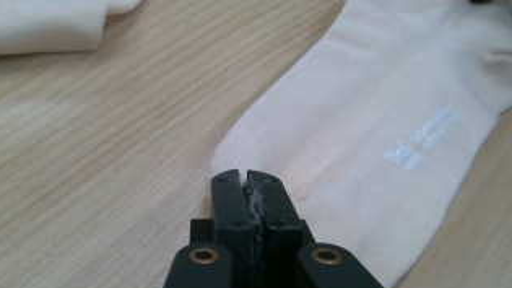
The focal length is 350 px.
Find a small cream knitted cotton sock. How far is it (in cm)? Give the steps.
Location: (366, 127)
Edge pixels: (308, 53), (470, 161)
Size in the image = √((470 − 308)² + (161 − 53)²) = 195 px
Actual size ≈ 8.2 cm
Distance = focal length × actual size / size in the image = 350 × 8.2 / 195 = 14.7 cm
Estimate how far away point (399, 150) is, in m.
0.140
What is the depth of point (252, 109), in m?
0.144
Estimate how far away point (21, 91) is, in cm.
14.0
